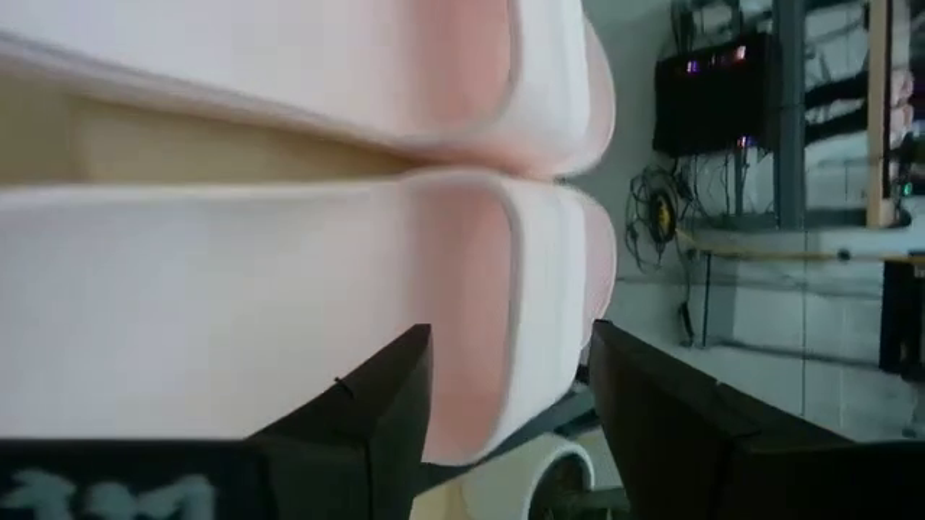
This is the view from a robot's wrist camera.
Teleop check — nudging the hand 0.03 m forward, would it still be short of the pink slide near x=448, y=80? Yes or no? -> yes
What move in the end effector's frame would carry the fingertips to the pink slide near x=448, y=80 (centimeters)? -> 1.5 cm left; 5.8 cm up; 5.9 cm forward
